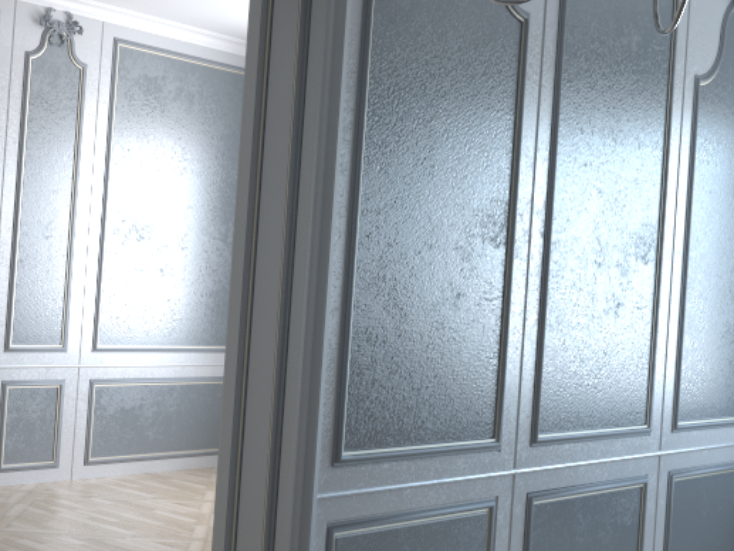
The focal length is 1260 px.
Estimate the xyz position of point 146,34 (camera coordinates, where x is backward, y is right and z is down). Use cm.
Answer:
(-754, -132, -144)

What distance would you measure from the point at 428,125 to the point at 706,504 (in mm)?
2453

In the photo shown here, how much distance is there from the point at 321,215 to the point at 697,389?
2395 mm

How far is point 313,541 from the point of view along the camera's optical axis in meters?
3.46

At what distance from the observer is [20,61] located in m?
6.89

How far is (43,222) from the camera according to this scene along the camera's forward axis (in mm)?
7054

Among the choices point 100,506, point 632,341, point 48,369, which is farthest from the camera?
point 48,369

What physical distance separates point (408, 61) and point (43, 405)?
4.17 meters

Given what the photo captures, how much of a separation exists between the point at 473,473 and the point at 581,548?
776 millimetres

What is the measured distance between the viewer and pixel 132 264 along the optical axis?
24.7 ft

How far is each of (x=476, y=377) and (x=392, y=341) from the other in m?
0.45

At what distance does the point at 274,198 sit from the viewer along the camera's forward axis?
3.53 metres

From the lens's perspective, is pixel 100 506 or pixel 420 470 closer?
pixel 420 470

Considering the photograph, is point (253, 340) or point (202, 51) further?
point (202, 51)

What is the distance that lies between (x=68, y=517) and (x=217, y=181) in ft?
8.53

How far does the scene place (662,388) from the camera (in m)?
4.98

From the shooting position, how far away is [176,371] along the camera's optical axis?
785cm

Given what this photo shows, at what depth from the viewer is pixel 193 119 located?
785cm

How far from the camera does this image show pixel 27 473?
7.06 metres

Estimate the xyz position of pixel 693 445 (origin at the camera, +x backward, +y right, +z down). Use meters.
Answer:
(-5.21, 1.35, 0.70)

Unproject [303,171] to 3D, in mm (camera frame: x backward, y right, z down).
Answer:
(-3466, -176, -287)

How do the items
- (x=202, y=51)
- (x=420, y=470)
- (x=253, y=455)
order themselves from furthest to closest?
(x=202, y=51) > (x=420, y=470) > (x=253, y=455)
